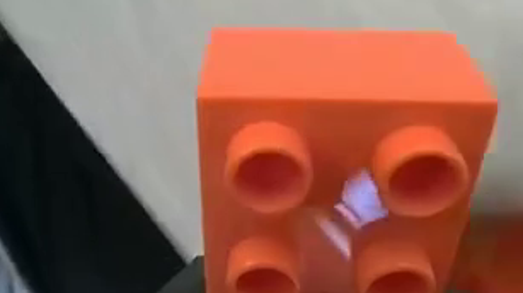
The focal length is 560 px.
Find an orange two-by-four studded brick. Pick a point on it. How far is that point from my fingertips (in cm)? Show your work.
Where the fingertips would meet: at (302, 279), depth ≈ 10.9 cm
Orange two-by-four studded brick: at (348, 113), depth ≈ 5.9 cm
Ahead = object depth - fingertip depth = 5.9 - 10.9 = -5.0 cm
Right of the fingertips ≈ 0.0 cm
Down from the fingertips ≈ -2.6 cm
Distance = √(ahead² + right² + down²) = √((-5.0)² + 0.0² + (-2.6)²) = 5.6 cm
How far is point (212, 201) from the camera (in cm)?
6.7
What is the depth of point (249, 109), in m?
0.060
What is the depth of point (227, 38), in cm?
7.2
